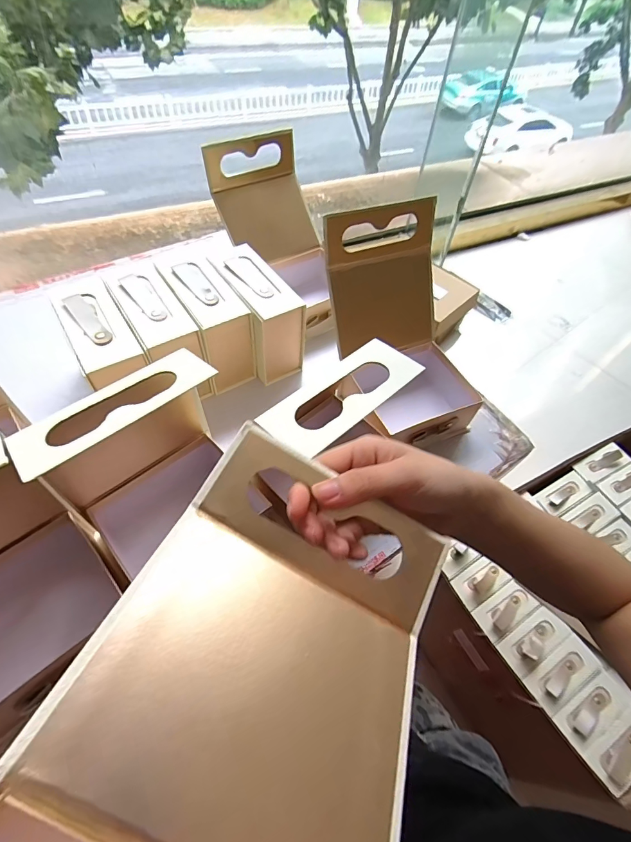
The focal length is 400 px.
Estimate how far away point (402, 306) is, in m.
0.400
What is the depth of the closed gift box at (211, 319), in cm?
51.3
